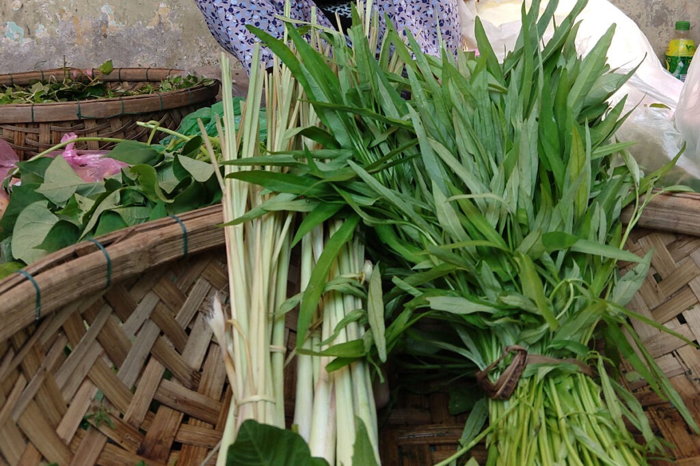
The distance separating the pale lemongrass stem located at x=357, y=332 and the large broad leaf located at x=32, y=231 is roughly 40.9 cm.
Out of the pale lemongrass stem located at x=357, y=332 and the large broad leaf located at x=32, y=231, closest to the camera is the pale lemongrass stem.
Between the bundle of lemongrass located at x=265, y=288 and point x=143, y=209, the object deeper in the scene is point x=143, y=209.
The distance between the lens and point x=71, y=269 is 90.7 cm.
